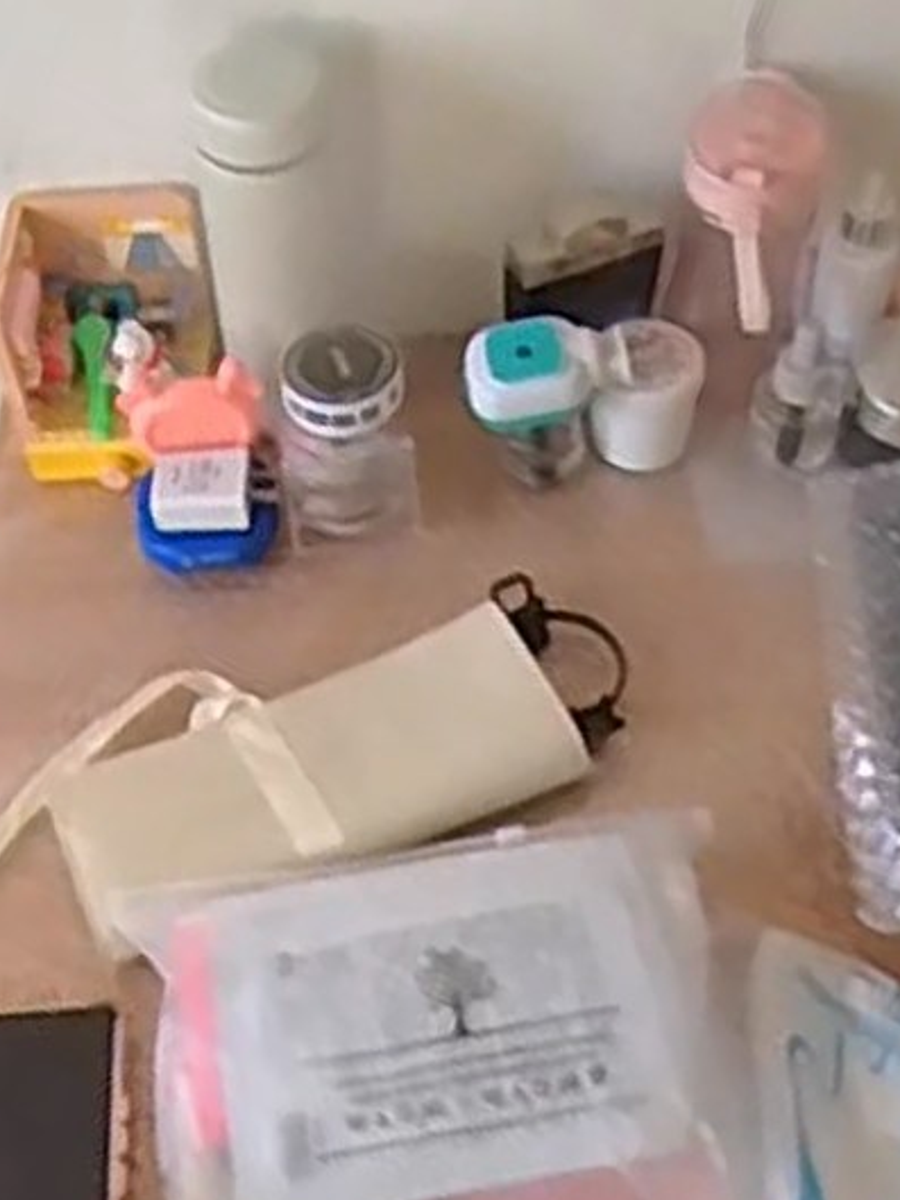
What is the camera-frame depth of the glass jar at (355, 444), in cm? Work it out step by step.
Edges: (334, 325), (355, 539)
Physical size across the view ~ 11.1 cm
Size in the image = sqrt((355 - 334)**2 + (539 - 325)**2) = 215 px
Focal length ~ 1720 px
Distance from the camera = focal length * physical size / size in the image = 1720 * 11.1 / 215 = 88.8 cm
